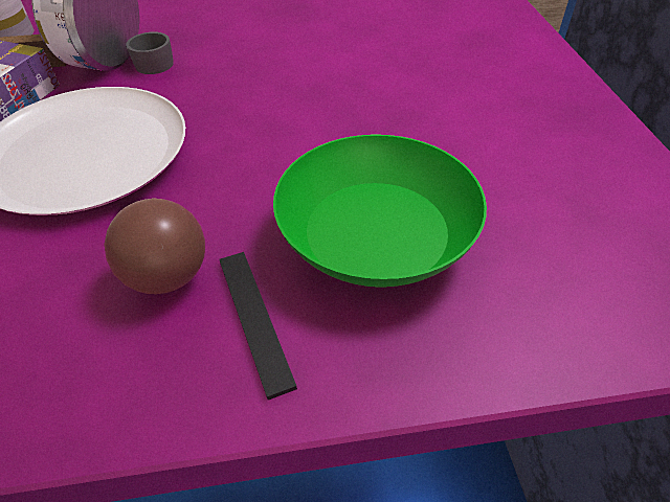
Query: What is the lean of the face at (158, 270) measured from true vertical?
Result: about 15°
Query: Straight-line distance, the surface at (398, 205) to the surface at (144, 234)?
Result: about 141 millimeters
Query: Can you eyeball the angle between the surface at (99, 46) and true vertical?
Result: about 0°
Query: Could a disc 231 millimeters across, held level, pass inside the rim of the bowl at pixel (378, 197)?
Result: no
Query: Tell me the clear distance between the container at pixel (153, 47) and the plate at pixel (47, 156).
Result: about 38 millimeters
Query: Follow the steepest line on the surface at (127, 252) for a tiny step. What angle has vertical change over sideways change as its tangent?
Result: about 51°
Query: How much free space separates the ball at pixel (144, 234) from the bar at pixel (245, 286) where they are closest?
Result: about 11 millimeters
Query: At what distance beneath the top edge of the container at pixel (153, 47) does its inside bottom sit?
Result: about 17 millimeters
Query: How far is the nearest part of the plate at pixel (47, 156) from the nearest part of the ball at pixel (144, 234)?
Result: about 41 millimeters
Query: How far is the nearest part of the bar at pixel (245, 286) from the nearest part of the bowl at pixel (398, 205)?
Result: about 28 millimeters
